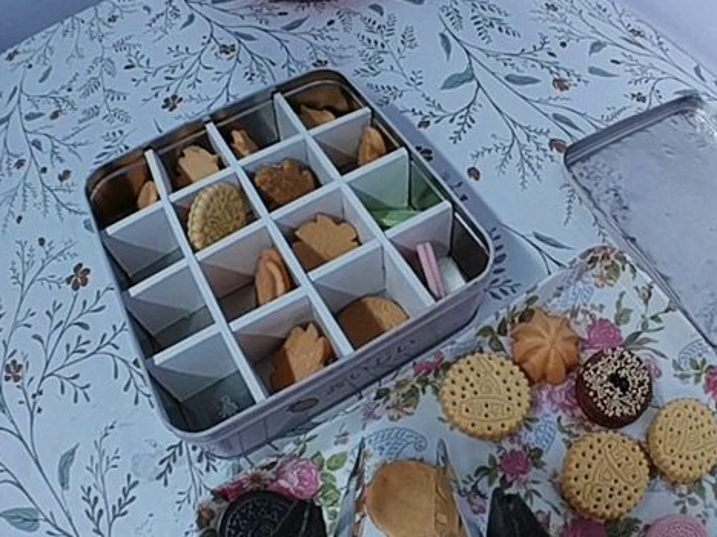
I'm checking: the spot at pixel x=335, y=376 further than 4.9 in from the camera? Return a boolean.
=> true
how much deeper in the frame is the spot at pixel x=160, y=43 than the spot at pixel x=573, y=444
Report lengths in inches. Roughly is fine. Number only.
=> 7
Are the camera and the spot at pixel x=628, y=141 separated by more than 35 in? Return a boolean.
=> false
